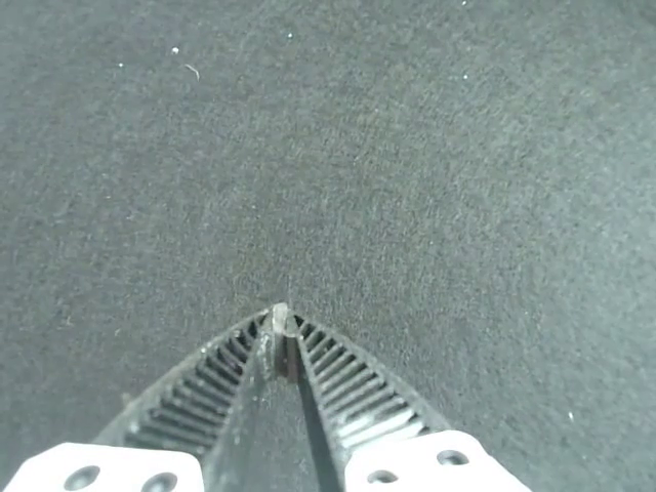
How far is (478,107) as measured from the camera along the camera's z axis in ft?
0.560

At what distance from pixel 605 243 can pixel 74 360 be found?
0.174m

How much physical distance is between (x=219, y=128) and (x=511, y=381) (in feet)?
0.441

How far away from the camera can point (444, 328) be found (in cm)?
14.3

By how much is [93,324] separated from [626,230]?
0.176 metres

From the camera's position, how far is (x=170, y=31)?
203 mm

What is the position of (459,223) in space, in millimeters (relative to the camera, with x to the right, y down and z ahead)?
(47, -5, 155)

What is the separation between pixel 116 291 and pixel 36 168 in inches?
2.61

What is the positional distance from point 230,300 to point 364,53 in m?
0.110

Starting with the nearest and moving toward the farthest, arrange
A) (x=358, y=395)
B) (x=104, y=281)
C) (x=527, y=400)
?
(x=358, y=395), (x=527, y=400), (x=104, y=281)

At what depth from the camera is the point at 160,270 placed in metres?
0.162

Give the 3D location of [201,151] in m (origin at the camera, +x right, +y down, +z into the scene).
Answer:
(-0.045, -0.034, 0.178)

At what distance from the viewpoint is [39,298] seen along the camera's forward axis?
0.535 ft

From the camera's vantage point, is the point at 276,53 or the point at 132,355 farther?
the point at 276,53

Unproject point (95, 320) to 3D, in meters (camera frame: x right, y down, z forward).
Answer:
(-0.075, 0.027, 0.158)

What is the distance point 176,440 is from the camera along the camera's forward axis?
81 millimetres

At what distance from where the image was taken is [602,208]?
0.151 m

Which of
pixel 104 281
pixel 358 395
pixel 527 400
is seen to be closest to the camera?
pixel 358 395

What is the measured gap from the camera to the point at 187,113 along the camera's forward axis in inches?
7.31

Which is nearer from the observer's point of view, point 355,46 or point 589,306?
point 589,306

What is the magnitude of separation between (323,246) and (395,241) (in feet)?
0.079

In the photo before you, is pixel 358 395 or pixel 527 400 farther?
pixel 527 400

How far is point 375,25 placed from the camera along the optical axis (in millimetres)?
191
